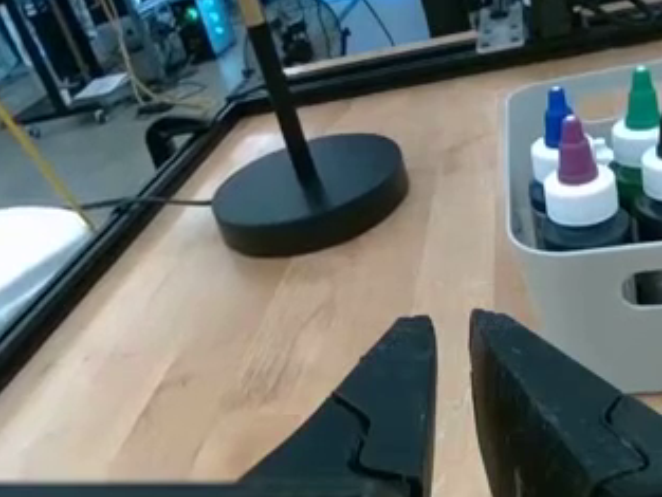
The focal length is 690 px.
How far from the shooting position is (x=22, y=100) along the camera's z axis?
177.30 inches

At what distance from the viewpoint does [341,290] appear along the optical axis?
1.406ft

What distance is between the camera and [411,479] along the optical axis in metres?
0.06

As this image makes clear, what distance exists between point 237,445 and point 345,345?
0.08 metres

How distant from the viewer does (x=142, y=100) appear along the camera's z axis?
4.15m

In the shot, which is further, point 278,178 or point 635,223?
point 278,178

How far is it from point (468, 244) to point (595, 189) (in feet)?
0.56

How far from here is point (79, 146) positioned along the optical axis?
3.78 metres

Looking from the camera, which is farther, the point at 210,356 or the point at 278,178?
the point at 278,178

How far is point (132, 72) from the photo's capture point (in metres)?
4.17

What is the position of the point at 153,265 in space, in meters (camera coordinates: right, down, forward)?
(-0.134, 0.012, 0.533)

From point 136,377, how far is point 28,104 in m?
4.49

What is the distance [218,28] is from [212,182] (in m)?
4.21

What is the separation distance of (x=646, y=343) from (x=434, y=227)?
209mm

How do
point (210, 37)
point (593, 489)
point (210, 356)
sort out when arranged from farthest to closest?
point (210, 37) → point (210, 356) → point (593, 489)

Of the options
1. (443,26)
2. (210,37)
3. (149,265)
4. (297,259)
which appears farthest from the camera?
(210,37)

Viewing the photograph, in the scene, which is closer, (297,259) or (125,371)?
(125,371)

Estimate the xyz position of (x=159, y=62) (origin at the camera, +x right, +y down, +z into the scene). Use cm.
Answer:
(-107.4, -117.9, 435.4)

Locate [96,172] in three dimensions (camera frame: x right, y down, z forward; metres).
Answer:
(-1.104, -0.365, 3.313)

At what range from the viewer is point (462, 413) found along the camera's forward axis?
312 millimetres

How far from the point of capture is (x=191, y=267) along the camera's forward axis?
1.691 ft

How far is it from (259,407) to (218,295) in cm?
12.6

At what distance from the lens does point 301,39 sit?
316.4 cm
